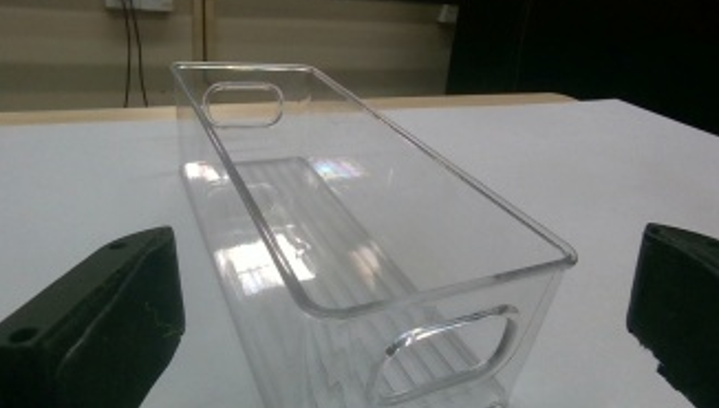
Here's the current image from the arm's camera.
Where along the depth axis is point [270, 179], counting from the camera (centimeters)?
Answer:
34.7
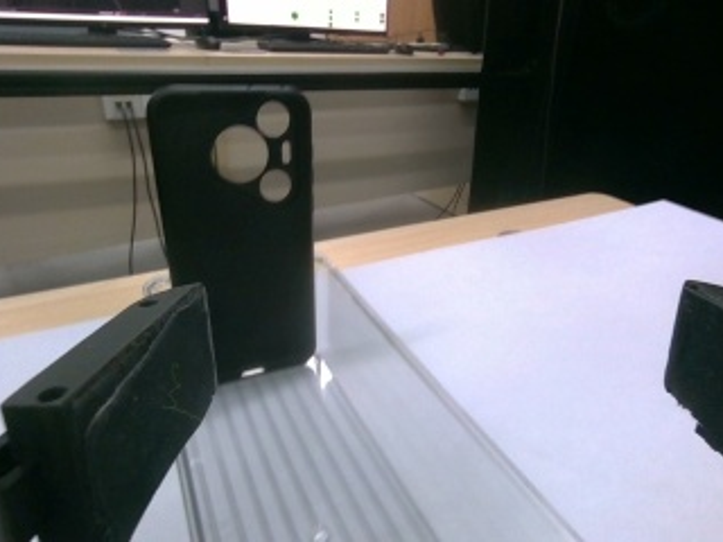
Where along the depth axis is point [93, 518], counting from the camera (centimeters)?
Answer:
6.2
